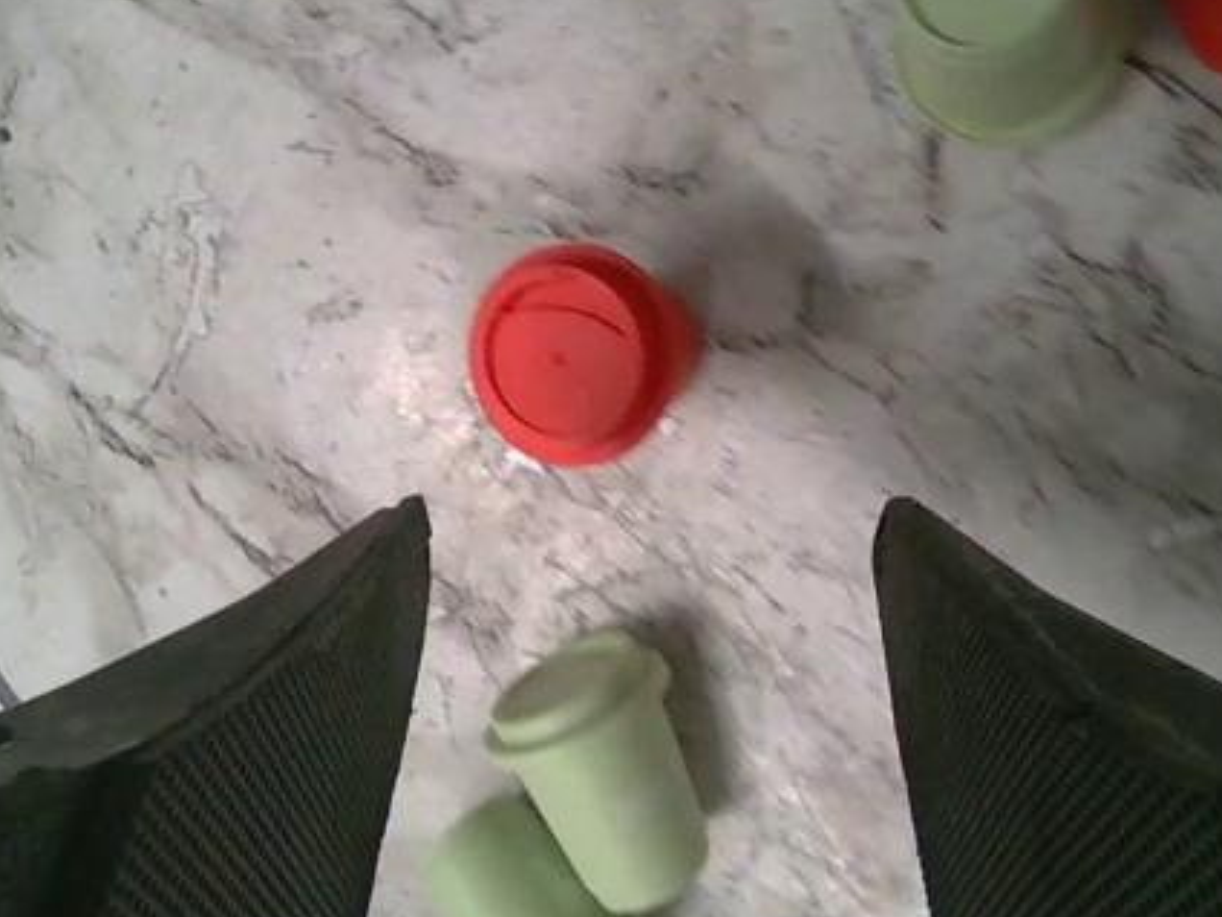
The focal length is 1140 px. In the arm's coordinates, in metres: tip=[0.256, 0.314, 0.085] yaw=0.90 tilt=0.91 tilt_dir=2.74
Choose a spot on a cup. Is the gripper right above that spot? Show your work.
Cup: at (583, 733)
Where the gripper would land: (761, 490)
Gap right in the image ≈ -0.023 m
Gap up in the image ≈ -0.040 m
Image right, in the arm's axes = (cos(yaw), sin(yaw)) = (cos(0.90), sin(0.90)) = (0.622, 0.783)
Image up, in the arm's axes = (-sin(yaw), cos(yaw)) = (-0.783, 0.622)
Move = gap right * image right + gap up * image up = -0.023 * (0.622, 0.783) + (-0.040) * (-0.783, 0.622) = (0.017, -0.043) m
New position = tip + move = (0.256, 0.314) + (0.017, -0.043) = (0.273, 0.271) m
Distance to move = sqrt(0.017^2 + (-0.043)^2) = 0.046 m
Lined up (within 0.02 m)? 0.046 >= 0.02, so no
